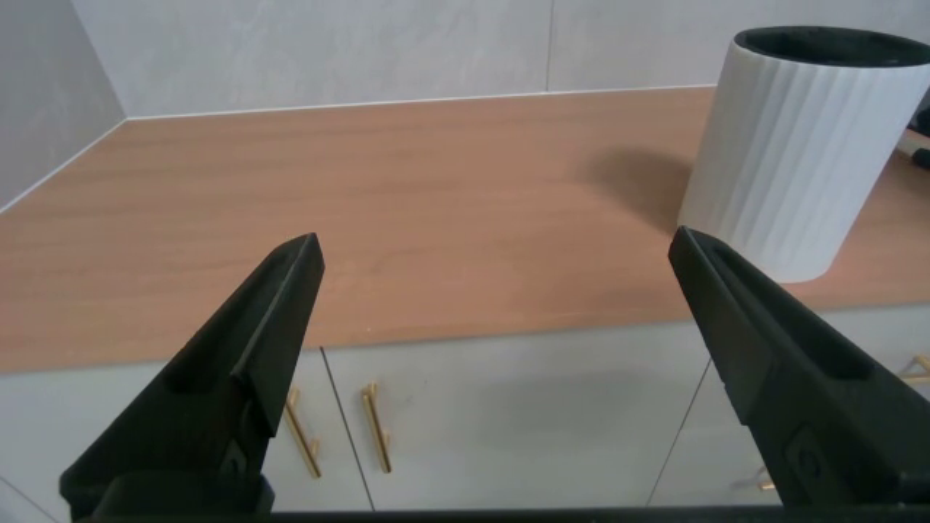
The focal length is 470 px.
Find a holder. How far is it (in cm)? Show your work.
Pixel: (802, 146)
Endpoints: (717, 89), (878, 177)
Size in pixels = √((878 - 717)² + (177 - 89)²) = 183 px
Physical size ≈ 15.2 cm
Distance = focal length × physical size / size in pixels = 470 × 15.2 / 183 = 39.0 cm
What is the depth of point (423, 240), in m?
0.520
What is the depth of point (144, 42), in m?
0.790
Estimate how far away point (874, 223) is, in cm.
53.5
